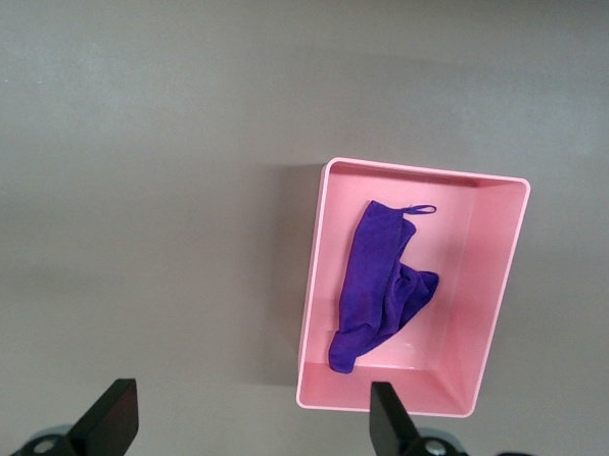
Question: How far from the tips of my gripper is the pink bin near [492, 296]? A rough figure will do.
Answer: About 0.43 m

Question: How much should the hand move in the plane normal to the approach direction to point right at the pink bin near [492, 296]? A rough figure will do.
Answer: Right 0.28 m / down 0.04 m

